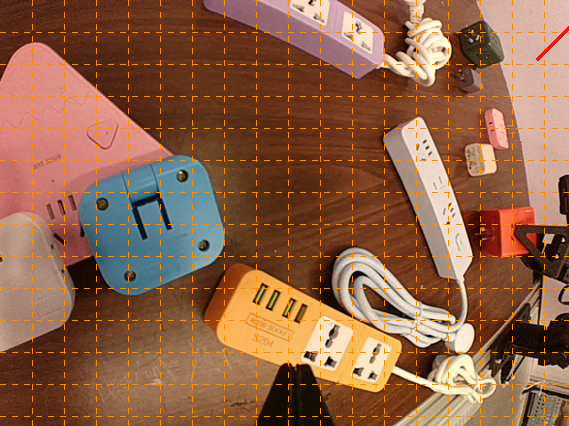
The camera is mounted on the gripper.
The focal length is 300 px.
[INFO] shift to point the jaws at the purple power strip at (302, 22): 0.5 cm right, 14.5 cm up
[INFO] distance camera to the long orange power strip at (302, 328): 18.2 cm
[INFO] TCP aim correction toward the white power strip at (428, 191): 12.4 cm right, 0.6 cm up
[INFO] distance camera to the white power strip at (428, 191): 25.7 cm
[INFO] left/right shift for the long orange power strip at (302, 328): 0.5 cm right
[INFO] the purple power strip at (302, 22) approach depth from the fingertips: 17.7 cm
